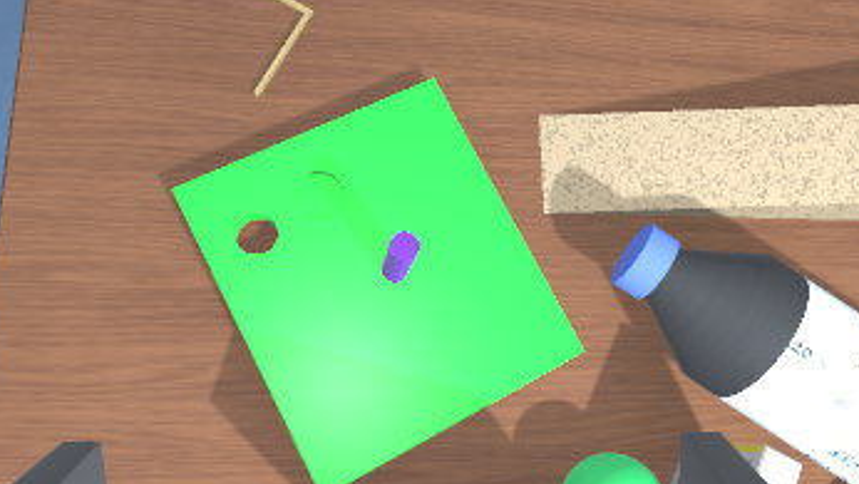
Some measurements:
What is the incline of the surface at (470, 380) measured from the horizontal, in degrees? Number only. 0
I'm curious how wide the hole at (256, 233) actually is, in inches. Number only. 0.7
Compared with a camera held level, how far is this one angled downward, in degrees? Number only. 74
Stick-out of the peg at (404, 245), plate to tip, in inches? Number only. 1.7
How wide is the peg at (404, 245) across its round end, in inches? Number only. 0.4
